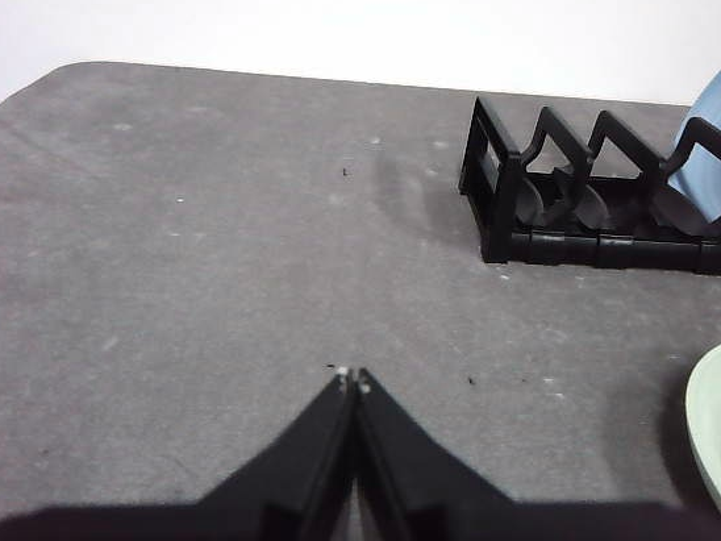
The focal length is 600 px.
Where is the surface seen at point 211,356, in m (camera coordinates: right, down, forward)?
(-0.077, 0.044, 0.306)

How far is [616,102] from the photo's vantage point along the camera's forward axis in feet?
2.485

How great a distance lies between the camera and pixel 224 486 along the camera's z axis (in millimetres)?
83

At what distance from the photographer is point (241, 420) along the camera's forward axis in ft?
0.895

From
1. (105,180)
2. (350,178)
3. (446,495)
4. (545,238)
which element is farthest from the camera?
(350,178)

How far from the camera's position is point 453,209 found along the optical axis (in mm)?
470

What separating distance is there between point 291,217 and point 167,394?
0.185 meters

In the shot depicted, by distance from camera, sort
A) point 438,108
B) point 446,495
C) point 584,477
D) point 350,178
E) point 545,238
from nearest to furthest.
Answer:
point 446,495, point 584,477, point 545,238, point 350,178, point 438,108

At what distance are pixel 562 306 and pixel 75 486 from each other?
0.281m

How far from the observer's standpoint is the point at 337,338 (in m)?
0.326

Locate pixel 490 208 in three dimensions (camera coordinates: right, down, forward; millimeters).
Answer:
(88, -42, 408)

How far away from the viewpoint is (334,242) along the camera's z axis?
41.1 cm

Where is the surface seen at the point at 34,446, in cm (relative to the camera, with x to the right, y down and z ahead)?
(-13.7, 7.4, 25.1)

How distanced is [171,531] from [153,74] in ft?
2.399

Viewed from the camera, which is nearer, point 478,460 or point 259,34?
point 478,460

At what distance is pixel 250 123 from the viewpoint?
1.934 feet

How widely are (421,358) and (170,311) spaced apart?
14.1 centimetres

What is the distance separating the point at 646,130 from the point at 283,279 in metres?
0.502

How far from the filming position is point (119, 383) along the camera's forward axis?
0.285 metres

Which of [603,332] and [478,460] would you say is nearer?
[478,460]

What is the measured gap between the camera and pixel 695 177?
49.0 cm

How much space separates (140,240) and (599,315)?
0.295m

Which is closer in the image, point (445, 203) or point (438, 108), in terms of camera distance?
point (445, 203)
